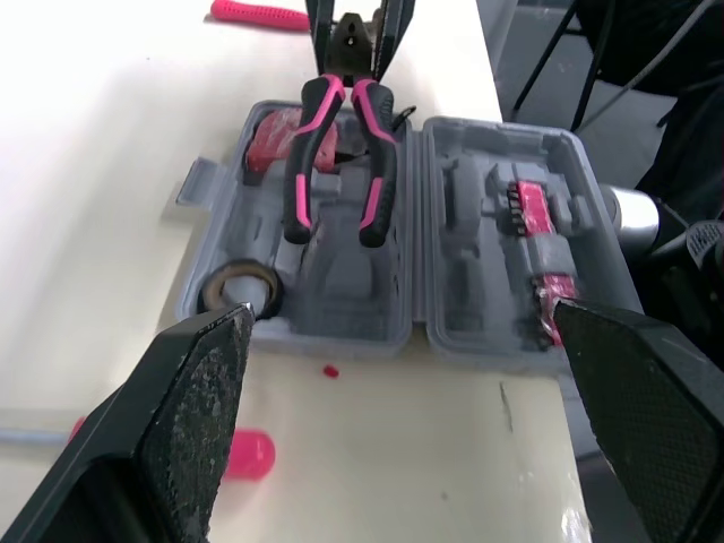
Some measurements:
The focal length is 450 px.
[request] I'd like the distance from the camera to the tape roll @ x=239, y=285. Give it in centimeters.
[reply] The camera is 24 centimeters from the tape roll @ x=239, y=285.
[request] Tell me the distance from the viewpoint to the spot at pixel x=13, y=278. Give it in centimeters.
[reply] Approximately 24 centimeters.
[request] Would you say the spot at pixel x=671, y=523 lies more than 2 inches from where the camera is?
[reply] yes
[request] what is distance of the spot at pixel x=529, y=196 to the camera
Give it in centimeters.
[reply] It's 29 centimeters away.
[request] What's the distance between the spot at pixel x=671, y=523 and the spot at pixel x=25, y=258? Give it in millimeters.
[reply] Straight line: 306 millimeters.
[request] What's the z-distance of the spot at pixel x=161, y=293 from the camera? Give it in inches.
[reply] Somewhere near 9 inches.
